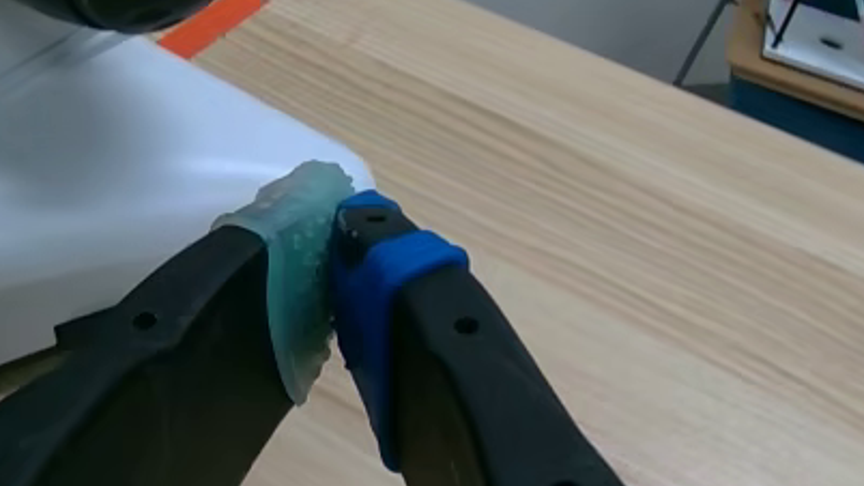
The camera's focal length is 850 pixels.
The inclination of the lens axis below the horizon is 47 degrees.
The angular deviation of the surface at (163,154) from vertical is 76 degrees.
